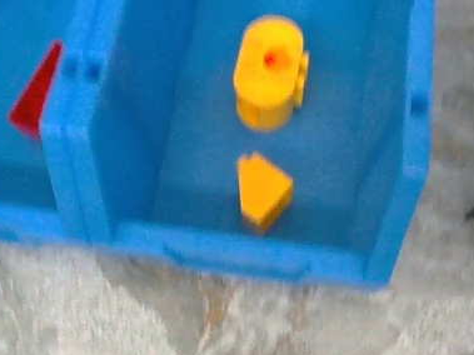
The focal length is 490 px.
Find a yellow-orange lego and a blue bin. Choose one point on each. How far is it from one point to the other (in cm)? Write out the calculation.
Yellow-orange lego: at (272, 69), depth ≈ 29.8 cm
Blue bin: at (140, 116), depth ≈ 26.7 cm
Gap across the image ≈ 8.2 cm
Depth gap = 29.8 - 26.7 = 3.1 cm
Total distance = √(gap across the image² + depth gap²) = √(8.2² + 3.1²) = 8.8 cm
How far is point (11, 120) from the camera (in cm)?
30.7
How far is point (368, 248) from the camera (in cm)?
23.7
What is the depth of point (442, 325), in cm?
28.3
